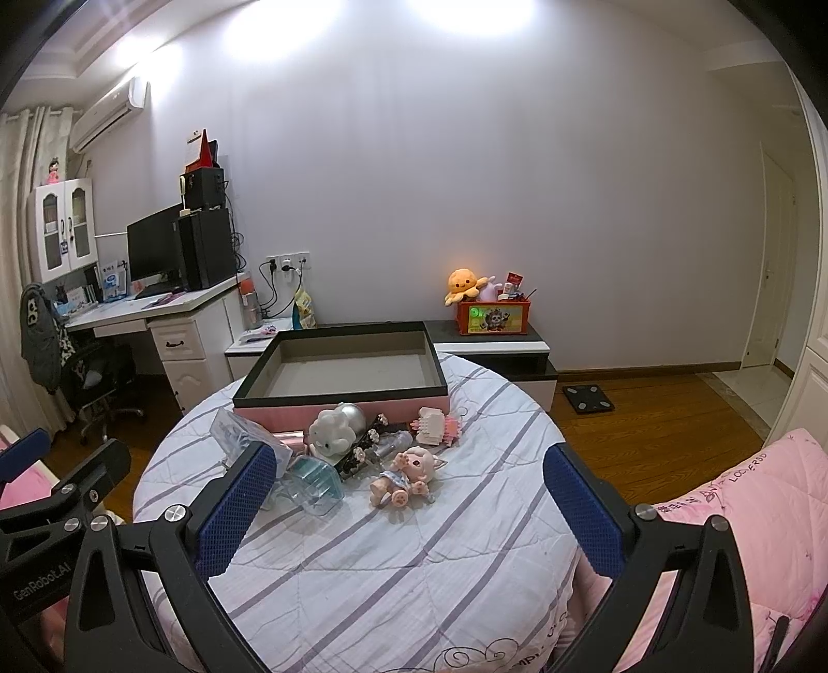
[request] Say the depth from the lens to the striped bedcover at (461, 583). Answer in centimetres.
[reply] Approx. 20.9 cm.
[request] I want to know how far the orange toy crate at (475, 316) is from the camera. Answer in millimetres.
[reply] Approx. 1410 mm.
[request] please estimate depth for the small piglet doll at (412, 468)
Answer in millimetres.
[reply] Approx. 301 mm.
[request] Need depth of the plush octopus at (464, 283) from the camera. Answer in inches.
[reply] Approx. 54.6 in.
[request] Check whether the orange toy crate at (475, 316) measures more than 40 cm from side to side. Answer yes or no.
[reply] No.
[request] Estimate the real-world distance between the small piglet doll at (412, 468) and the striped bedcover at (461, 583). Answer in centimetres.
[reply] Approx. 12.4 cm.
